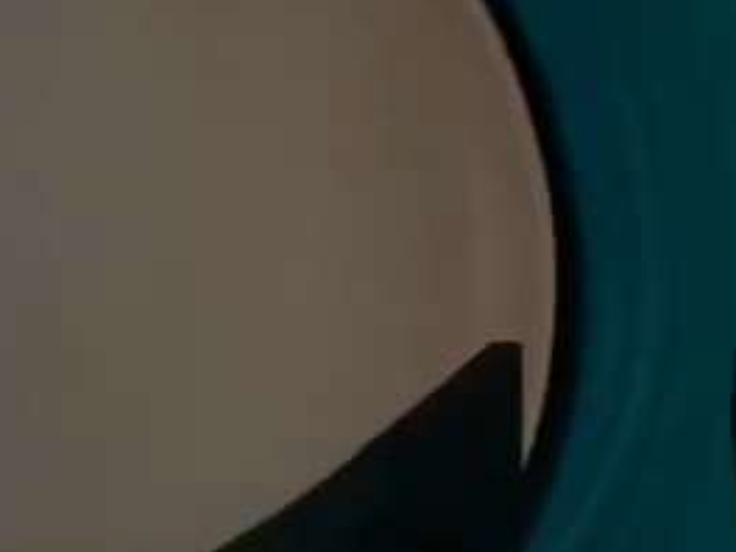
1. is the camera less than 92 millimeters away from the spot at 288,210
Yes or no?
no
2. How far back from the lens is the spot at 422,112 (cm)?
About 16.4 centimeters from the camera.
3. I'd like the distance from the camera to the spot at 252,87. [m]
0.169 meters, roughly.
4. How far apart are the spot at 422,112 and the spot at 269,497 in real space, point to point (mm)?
Around 85 millimeters, point to point.
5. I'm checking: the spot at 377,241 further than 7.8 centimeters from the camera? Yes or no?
yes
